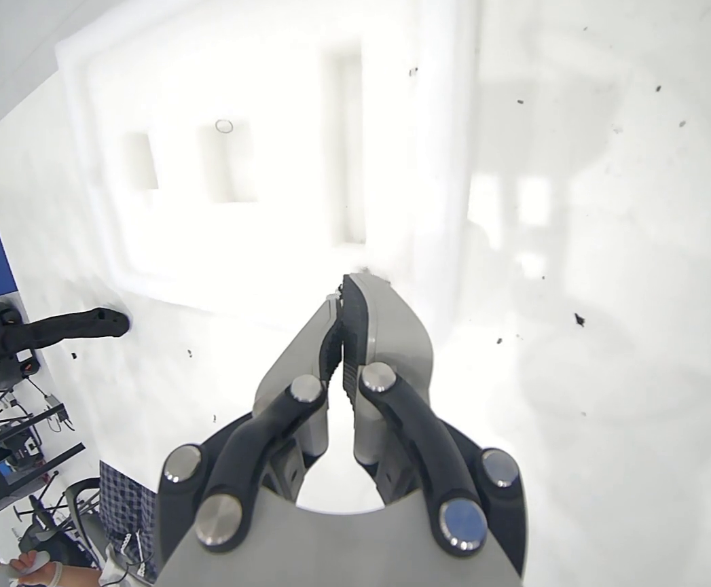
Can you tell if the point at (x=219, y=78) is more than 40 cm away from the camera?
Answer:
No.
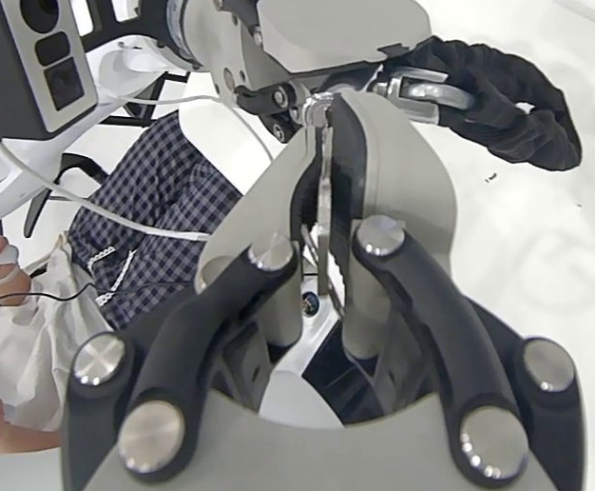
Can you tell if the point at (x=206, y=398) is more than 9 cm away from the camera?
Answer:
No.
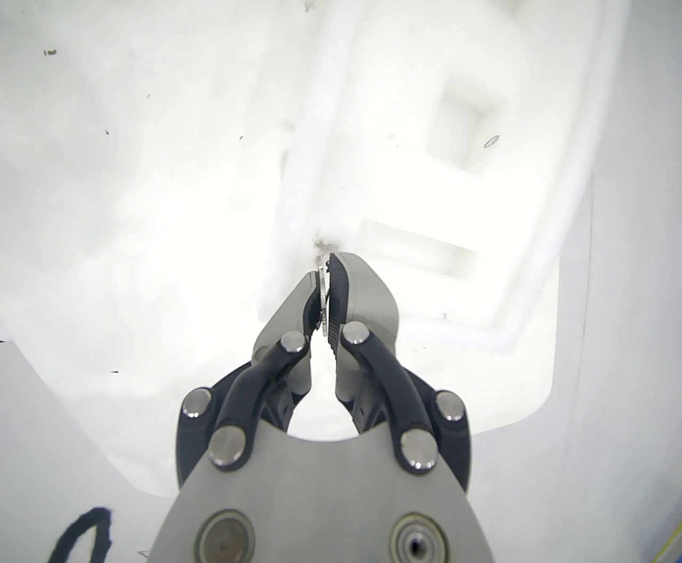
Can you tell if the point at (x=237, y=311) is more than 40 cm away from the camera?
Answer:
No.
